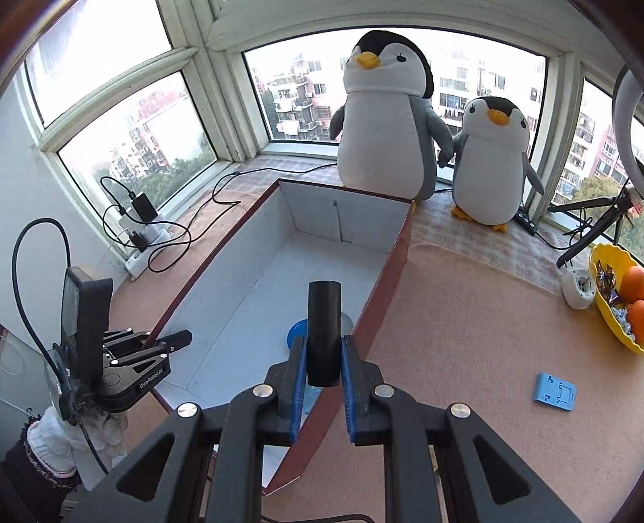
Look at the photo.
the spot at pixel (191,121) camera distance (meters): 0.485
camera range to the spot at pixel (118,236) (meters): 0.395
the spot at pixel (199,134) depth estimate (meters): 0.524
